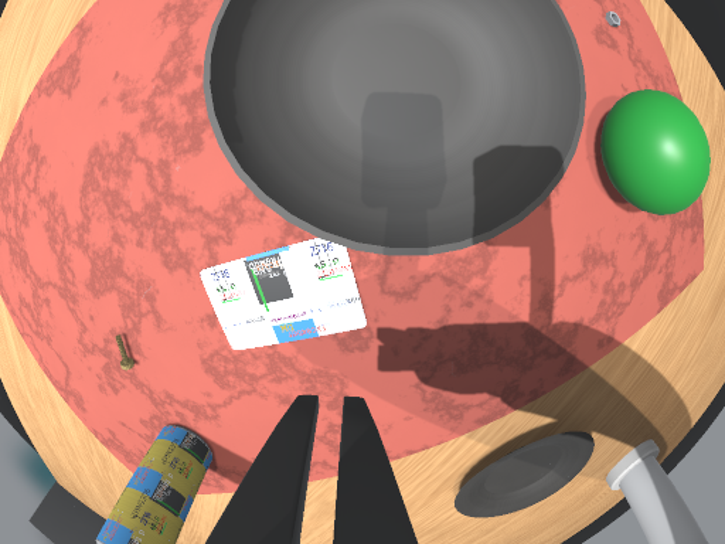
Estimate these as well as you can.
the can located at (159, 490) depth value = 5.5 inches
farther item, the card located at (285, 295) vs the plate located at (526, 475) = The plate
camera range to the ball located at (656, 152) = 3.0 inches
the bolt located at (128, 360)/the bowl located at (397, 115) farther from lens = The bolt
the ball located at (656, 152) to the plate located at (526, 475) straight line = 11.4 inches
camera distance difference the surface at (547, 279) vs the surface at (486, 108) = 1.4 inches
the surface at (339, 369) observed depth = 6.9 inches
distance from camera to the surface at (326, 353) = 6.7 inches
